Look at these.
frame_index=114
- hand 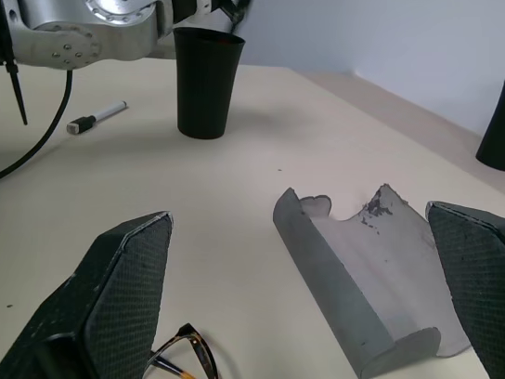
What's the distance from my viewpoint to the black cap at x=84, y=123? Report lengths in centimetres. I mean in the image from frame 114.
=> 41.7
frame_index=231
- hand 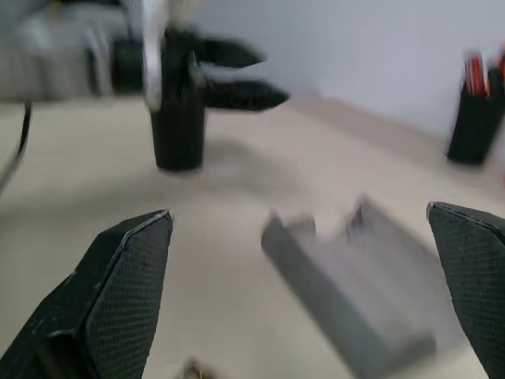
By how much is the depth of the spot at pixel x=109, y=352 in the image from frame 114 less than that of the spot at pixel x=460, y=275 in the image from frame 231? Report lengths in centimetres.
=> 2.1
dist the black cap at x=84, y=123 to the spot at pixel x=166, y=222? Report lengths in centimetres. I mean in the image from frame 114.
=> 36.8
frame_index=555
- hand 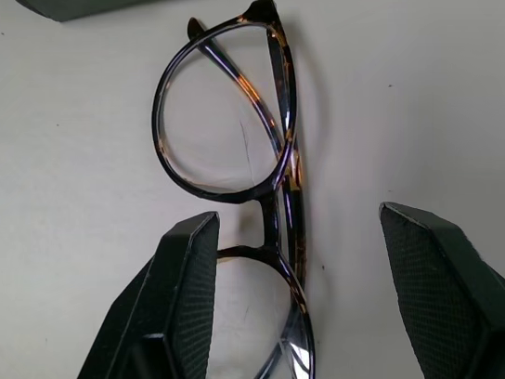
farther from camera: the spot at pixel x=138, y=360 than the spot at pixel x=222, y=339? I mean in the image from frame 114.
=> no
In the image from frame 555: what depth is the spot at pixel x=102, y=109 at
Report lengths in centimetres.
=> 12.7
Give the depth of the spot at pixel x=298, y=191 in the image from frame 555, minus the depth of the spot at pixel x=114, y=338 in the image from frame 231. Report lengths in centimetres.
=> 6.1
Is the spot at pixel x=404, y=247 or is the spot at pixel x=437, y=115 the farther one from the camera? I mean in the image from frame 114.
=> spot at pixel x=437, y=115
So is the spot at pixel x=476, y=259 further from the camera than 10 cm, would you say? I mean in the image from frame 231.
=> no
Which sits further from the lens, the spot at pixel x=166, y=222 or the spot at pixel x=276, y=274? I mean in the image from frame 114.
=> spot at pixel x=276, y=274
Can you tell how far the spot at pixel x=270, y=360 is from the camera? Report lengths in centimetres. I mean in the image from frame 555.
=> 12.2
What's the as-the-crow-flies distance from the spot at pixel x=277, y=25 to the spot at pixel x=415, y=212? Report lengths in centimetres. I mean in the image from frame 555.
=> 7.5
